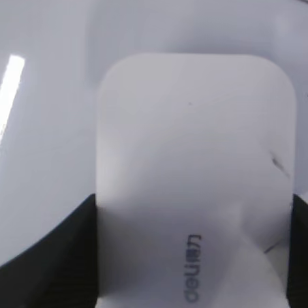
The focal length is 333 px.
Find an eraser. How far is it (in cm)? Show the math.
Pixel: (194, 163)
Endpoints: (96, 187), (293, 187)
Size in the image = 293 - 96 = 197 px
Real size: about 6.2 cm
Distance = focal length * real size / size in the image = 333 * 6.2 / 197 = 10.5 cm
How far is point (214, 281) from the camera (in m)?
0.10
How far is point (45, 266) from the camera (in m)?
0.07
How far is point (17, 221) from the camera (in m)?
0.16
